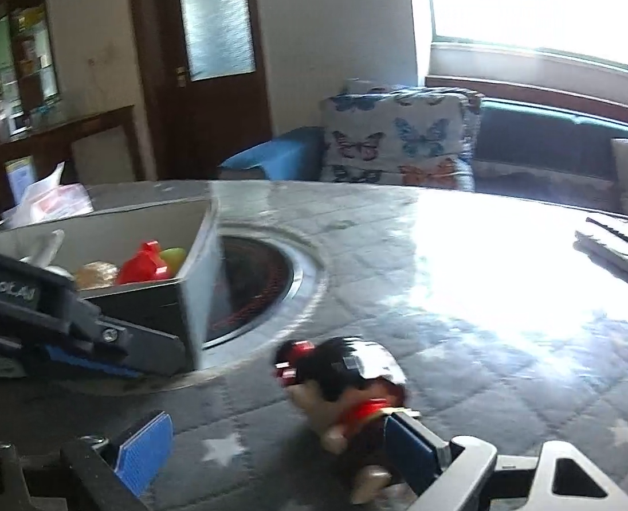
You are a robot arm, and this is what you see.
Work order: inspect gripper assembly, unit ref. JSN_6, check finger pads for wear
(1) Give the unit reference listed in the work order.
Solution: JSN_6
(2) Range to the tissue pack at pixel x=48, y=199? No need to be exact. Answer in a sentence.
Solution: The distance from the camera to the tissue pack at pixel x=48, y=199 is 0.55 m.
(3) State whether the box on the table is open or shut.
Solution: The box is open at the top, with some of its contents showing.
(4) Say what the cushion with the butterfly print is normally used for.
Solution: Leaning on or resting against
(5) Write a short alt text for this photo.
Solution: Gripper fingers reach around a small black-haired figurine on a grey quilted tabletop, with a blue sofa in the background.
